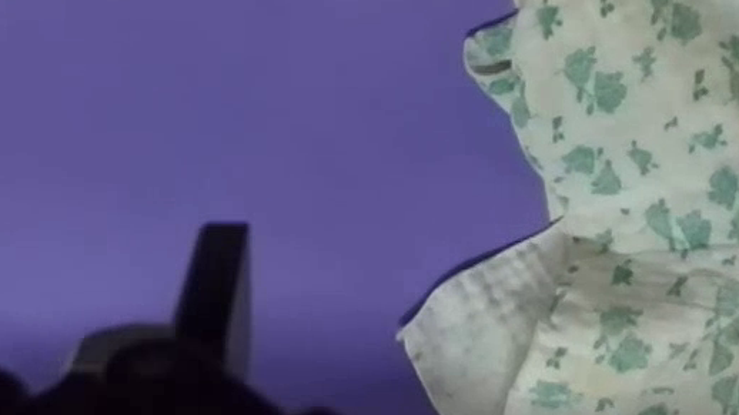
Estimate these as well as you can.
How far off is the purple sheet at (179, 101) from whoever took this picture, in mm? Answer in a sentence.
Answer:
The purple sheet at (179, 101) has a depth from the camera of 394 mm.
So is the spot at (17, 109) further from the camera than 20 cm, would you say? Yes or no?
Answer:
Yes
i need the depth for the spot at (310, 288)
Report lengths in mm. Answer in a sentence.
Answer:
The camera is separated from the spot at (310, 288) by 424 mm.
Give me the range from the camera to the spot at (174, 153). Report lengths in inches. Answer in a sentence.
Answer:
In this image, the depth of the spot at (174, 153) is roughly 15.8 in.
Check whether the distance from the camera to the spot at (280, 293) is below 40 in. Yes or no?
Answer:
Yes
